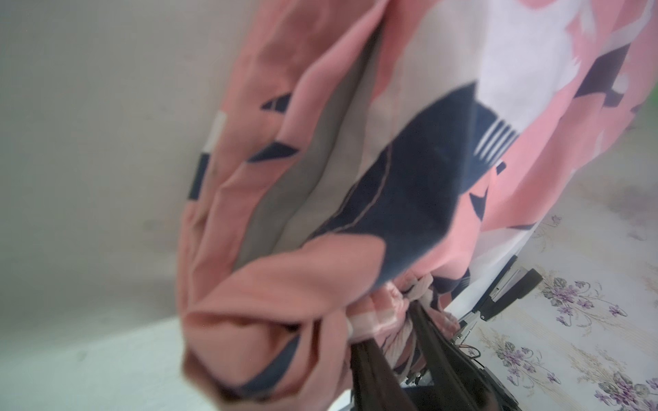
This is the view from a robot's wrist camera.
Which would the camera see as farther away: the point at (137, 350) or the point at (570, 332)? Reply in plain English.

Ranking the point at (137, 350) and the point at (570, 332) by depth, the farther comes out as the point at (570, 332).

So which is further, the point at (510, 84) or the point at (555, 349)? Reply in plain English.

Of the point at (510, 84) and the point at (555, 349), the one farther from the camera is the point at (555, 349).

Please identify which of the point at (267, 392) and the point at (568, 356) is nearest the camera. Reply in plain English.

Out of the point at (267, 392) and the point at (568, 356), closest to the camera is the point at (267, 392).

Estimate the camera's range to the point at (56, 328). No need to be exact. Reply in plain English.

The point at (56, 328) is at a depth of 6 cm.

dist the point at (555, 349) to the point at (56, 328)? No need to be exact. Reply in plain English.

The point at (555, 349) and the point at (56, 328) are 91 cm apart.

